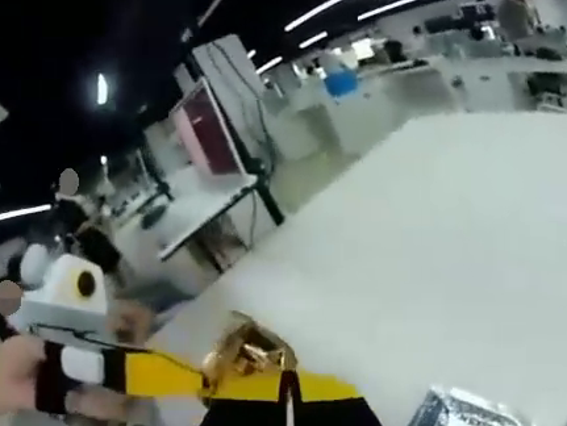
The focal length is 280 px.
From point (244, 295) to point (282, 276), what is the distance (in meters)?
0.08

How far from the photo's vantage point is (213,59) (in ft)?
11.21

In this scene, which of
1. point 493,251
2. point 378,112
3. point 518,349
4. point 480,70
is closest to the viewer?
point 518,349

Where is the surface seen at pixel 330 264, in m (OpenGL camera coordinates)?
(0.077, -0.084, -0.445)

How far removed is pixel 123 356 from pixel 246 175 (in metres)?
0.51

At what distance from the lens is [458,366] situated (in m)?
0.20

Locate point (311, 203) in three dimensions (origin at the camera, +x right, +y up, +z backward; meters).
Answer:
(0.068, 0.025, -0.691)

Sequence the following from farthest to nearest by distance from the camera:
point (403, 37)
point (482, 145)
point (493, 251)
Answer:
point (403, 37)
point (482, 145)
point (493, 251)

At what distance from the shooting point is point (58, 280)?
0.536ft

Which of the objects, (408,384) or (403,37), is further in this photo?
(403,37)

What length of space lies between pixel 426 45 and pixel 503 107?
2483 mm

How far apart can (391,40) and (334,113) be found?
7.014 ft

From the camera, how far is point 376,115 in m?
2.43

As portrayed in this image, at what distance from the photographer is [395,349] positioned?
258 mm

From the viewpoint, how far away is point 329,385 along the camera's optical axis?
8.4cm

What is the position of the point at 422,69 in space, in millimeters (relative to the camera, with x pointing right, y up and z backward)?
(916, 1006, -1534)

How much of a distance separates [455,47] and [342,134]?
235.5cm

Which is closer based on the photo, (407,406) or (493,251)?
(407,406)

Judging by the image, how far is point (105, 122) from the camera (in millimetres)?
3359

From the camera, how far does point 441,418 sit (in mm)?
163

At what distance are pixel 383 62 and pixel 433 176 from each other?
419.7 centimetres

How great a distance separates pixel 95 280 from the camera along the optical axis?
0.656 ft

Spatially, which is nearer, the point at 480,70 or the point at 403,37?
the point at 480,70
